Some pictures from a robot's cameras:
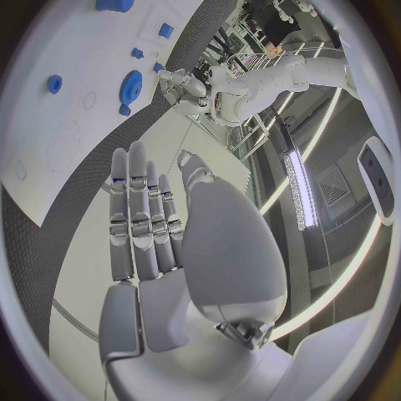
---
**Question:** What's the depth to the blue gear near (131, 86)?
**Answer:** 156 mm.

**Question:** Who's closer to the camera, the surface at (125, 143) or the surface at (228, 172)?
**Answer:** The surface at (125, 143).

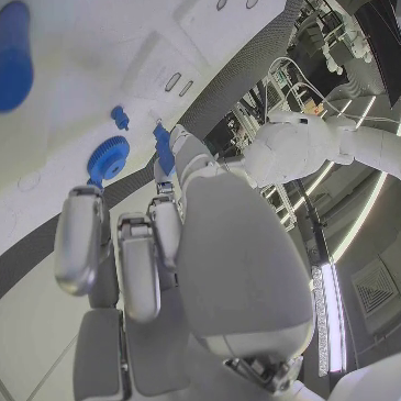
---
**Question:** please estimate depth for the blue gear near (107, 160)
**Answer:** 161 mm.

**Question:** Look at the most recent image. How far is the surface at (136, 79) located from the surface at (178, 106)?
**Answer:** 127 mm.

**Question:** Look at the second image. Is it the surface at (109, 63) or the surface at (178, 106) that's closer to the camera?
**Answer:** The surface at (109, 63).

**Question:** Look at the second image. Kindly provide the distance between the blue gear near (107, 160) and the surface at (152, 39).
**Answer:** 122 mm.

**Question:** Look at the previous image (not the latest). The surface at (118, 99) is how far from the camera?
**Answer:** 157 mm.

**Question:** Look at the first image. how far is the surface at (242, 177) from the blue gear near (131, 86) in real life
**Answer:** 1521 mm.

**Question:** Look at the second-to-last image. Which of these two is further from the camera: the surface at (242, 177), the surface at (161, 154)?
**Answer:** The surface at (242, 177).

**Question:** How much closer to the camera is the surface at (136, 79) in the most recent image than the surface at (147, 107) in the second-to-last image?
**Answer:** 221 mm.

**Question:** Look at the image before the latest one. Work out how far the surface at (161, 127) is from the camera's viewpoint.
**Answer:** 1108 mm.

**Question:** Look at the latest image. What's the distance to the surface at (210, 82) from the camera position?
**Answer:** 254 mm.

